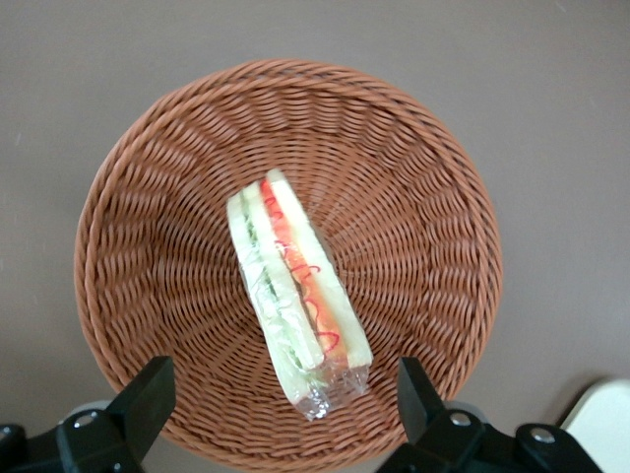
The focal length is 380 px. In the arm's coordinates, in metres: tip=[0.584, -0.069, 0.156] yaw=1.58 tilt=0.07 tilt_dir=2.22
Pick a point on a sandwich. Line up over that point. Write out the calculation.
Sandwich: at (296, 297)
Going straight down, the gripper lands at: (290, 329)
Gap right in the image ≈ 0.004 m
Gap up in the image ≈ 0.015 m
Image right, in the arm's axes = (cos(yaw), sin(yaw)) = (cos(1.58), sin(1.58)) = (-0.009, 1.000)
Image up, in the arm's axes = (-sin(yaw), cos(yaw)) = (-1.000, -0.009)
Move = gap right × image right + gap up × image up = 0.004 × (-0.009, 1.000) + 0.015 × (-1.000, -0.009) = (-0.015, 0.004) m
New position = tip + move = (0.584, -0.069) + (-0.015, 0.004) = (0.569, -0.065) m
Distance to move = √((-0.015)² + 0.004²) = 0.016 m
Already lined up (within 0.02 m)? 0.016 < 0.02, so yes
